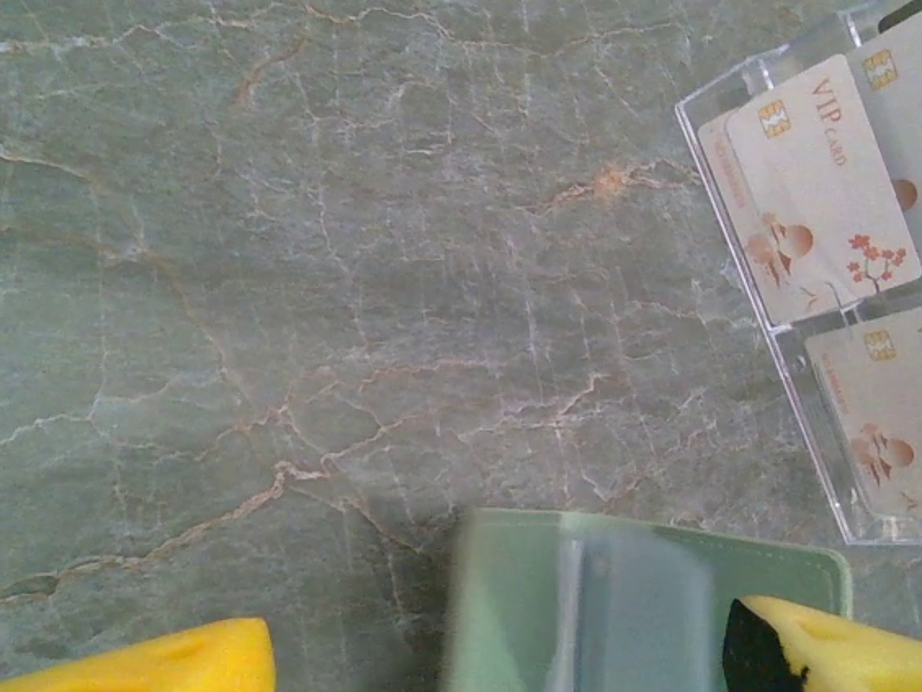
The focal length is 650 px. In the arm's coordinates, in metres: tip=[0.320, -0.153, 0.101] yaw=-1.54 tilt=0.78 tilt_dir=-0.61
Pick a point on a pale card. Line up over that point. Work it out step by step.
Pale card: pixel (919, 74)
Going straight down, the gripper lands at: (329, 570)
Error right in the picture: about 0.188 m
Error up in the picture: about 0.164 m
Picture right, in the arm's axes = (cos(yaw), sin(yaw)) = (cos(-1.54), sin(-1.54)) = (0.031, -1.000)
Picture up, in the arm's axes = (-sin(yaw), cos(yaw)) = (1.000, 0.031)
Move = error right * picture right + error up * picture up = 0.188 * (0.031, -1.000) + 0.164 * (1.000, 0.031) = (0.170, -0.183) m
Target = tip + move = (0.320, -0.153) + (0.170, -0.183) = (0.490, -0.336) m
Length of the move = sqrt(0.170^2 + (-0.183)^2) = 0.250 m
Lined up before moving (within 0.02 m)? 0.250 >= 0.02, so no
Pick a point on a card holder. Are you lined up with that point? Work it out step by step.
Card holder: pixel (868, 516)
Going straight down, the gripper lands at: (329, 570)
Error right in the picture: about 0.236 m
Error up in the picture: about 0.007 m
Picture right, in the arm's axes = (cos(yaw), sin(yaw)) = (cos(-1.54), sin(-1.54)) = (0.031, -1.000)
Picture up, in the arm's axes = (-sin(yaw), cos(yaw)) = (1.000, 0.031)
Move = error right * picture right + error up * picture up = 0.236 * (0.031, -1.000) + 0.007 * (1.000, 0.031) = (0.014, -0.236) m
Target = tip + move = (0.320, -0.153) + (0.014, -0.236) = (0.334, -0.389) m
Length of the move = sqrt(0.014^2 + (-0.236)^2) = 0.236 m
Lined up (within 0.02 m)? 0.236 >= 0.02, so no
